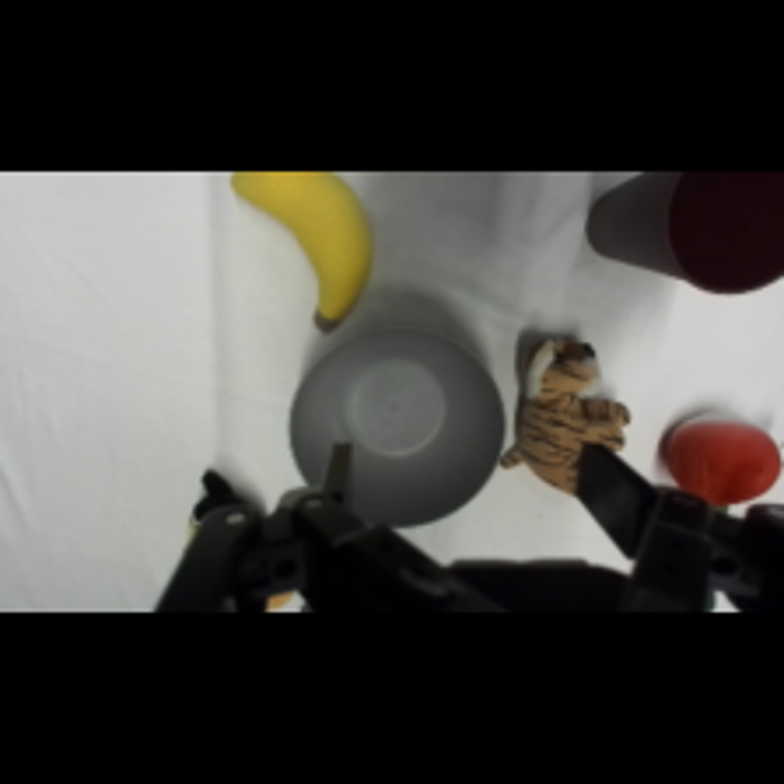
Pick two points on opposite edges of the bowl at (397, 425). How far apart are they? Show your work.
True size ≈ 17.1 cm
Opposite edges: (316, 369), (485, 482)
Size in the image = √((485 − 316)² + (482 − 369)²) = 203 px
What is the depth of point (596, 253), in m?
0.364
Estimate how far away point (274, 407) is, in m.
0.401
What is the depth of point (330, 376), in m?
0.366
